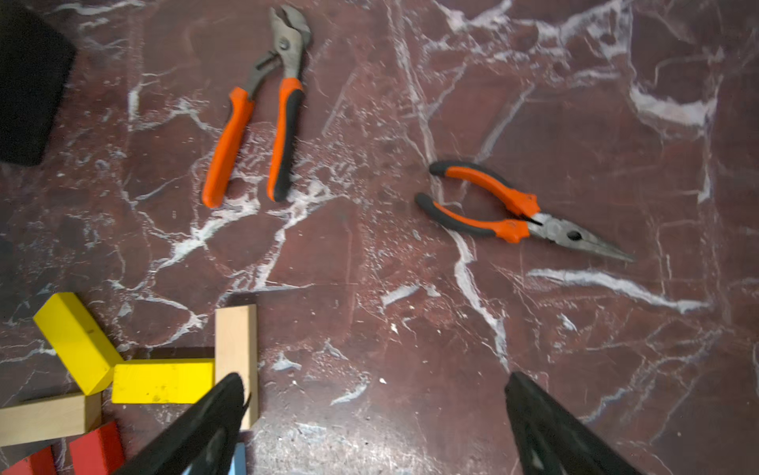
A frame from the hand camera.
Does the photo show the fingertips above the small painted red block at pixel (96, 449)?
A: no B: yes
B
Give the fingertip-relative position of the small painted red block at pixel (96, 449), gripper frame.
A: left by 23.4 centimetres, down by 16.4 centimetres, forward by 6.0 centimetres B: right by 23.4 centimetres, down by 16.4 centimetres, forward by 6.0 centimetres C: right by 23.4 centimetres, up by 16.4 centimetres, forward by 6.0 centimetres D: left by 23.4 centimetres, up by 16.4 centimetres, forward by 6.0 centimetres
A
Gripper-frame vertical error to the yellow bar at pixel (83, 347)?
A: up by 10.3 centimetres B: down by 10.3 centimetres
B
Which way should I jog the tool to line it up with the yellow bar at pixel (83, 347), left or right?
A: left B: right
A
